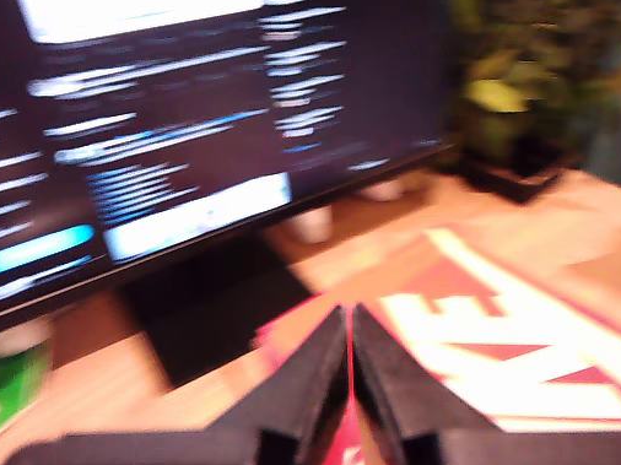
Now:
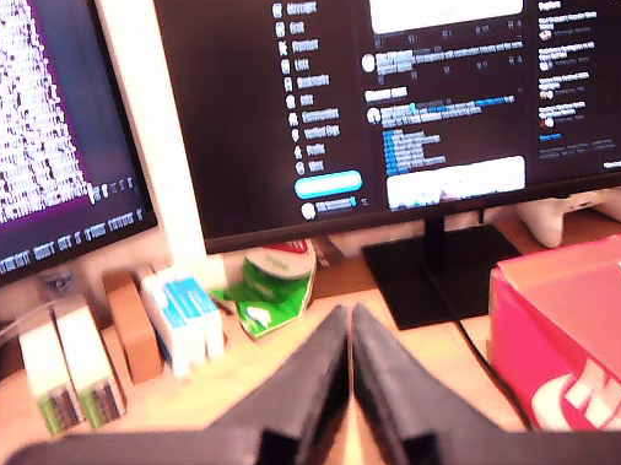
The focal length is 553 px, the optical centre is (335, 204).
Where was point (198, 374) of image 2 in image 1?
out of view
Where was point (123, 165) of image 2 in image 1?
out of view
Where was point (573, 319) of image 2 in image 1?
hidden
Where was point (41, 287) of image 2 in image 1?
out of view
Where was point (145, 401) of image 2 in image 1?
out of view
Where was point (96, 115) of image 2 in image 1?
out of view
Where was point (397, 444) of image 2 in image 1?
on the gripper
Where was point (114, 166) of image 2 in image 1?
out of view
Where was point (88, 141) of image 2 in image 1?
out of view
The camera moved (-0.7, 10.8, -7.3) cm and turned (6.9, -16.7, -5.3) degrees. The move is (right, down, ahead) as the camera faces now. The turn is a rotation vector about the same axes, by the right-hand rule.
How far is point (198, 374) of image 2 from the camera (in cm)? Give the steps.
In image 1: out of view, so can't triangulate
Estimated depth ≈ 54.0 cm
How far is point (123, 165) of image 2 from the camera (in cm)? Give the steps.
In image 1: out of view, so can't triangulate
Estimated depth ≈ 53.1 cm
